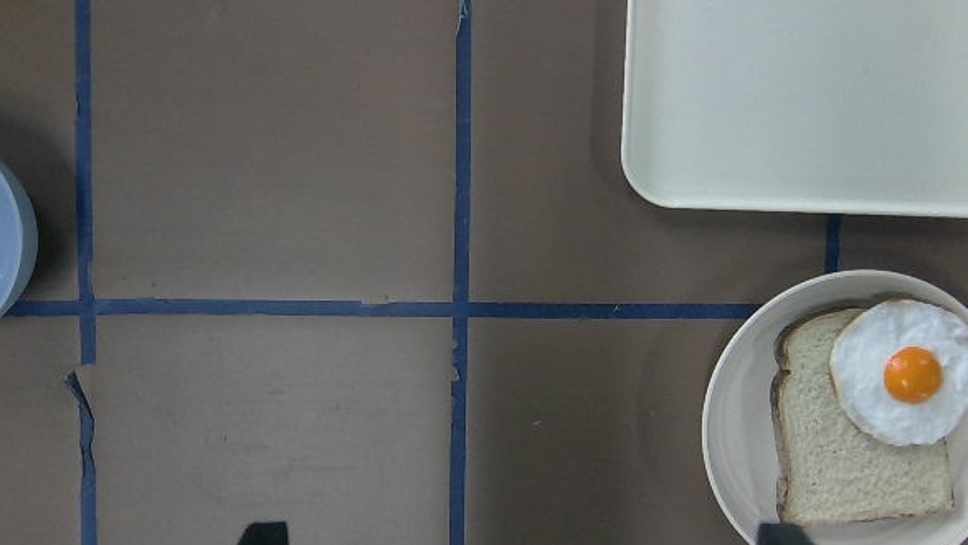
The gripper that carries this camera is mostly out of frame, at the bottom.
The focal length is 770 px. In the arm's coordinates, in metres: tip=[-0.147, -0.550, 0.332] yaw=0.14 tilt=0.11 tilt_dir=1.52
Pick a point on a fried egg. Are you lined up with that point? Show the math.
Fried egg: at (906, 359)
Where the gripper would land: (470, 352)
Gap right in the image ~ 0.267 m
Gap up in the image ~ -0.006 m
Image right, in the arm's axes = (cos(yaw), sin(yaw)) = (cos(0.14), sin(0.14)) = (0.990, 0.140)
Image up, in the arm's axes = (-sin(yaw), cos(yaw)) = (-0.140, 0.990)
Move = gap right * image right + gap up * image up = 0.267 * (0.990, 0.140) + (-0.006) * (-0.140, 0.990) = (0.265, 0.031) m
New position = tip + move = (-0.147, -0.550) + (0.265, 0.031) = (0.118, -0.519) m
Distance to move = sqrt(0.265**2 + 0.031**2) = 0.267 m
Lined up (within 0.02 m)? 0.267 >= 0.02, so no
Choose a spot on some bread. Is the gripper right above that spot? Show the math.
Bread: at (839, 474)
Where the gripper would land: (470, 352)
Gap right in the image ~ 0.230 m
Gap up in the image ~ -0.080 m
Image right, in the arm's axes = (cos(yaw), sin(yaw)) = (cos(0.14), sin(0.14)) = (0.990, 0.140)
Image up, in the arm's axes = (-sin(yaw), cos(yaw)) = (-0.140, 0.990)
Move = gap right * image right + gap up * image up = 0.230 * (0.990, 0.140) + (-0.080) * (-0.140, 0.990) = (0.239, -0.047) m
New position = tip + move = (-0.147, -0.550) + (0.239, -0.047) = (0.092, -0.597) m
Distance to move = sqrt(0.239**2 + (-0.047)**2) = 0.244 m
Lined up (within 0.02 m)? 0.244 >= 0.02, so no
